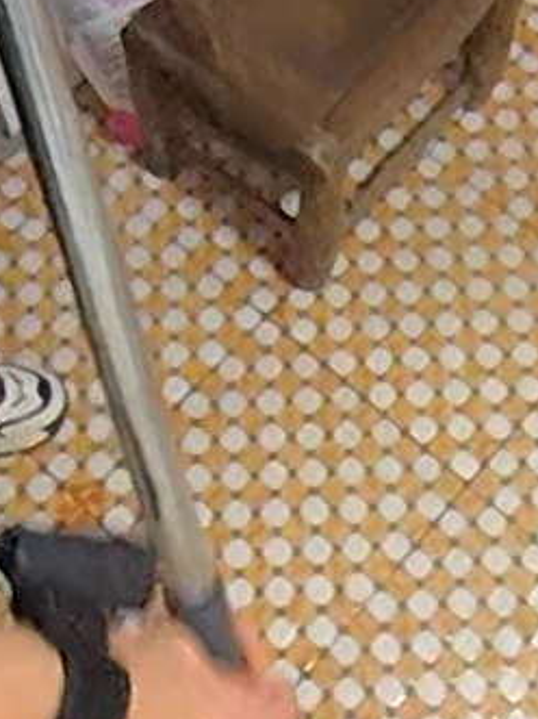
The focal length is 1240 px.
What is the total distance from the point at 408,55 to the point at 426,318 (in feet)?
1.059

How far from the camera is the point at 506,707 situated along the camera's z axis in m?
1.329

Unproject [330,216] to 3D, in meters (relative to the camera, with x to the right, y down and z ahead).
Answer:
(0.066, -0.154, 1.318)

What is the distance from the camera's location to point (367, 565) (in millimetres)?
1377

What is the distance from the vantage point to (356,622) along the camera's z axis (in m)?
1.358

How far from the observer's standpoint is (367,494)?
1.416 meters

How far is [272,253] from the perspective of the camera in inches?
59.95

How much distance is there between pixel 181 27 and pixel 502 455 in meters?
0.605

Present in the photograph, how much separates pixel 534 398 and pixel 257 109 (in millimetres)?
488

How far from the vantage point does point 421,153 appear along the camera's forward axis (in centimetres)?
158.1

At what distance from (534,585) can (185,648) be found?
84.5cm

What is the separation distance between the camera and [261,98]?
124.5 cm

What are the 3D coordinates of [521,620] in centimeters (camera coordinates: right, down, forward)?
(27.4, 28.0, 136.1)

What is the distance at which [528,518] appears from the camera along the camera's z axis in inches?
55.34

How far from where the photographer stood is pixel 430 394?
146.7 cm

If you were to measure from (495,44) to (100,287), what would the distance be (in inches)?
45.95

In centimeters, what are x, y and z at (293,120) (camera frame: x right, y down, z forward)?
(2.5, -24.1, 123.3)

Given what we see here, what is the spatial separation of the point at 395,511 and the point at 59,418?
401 mm
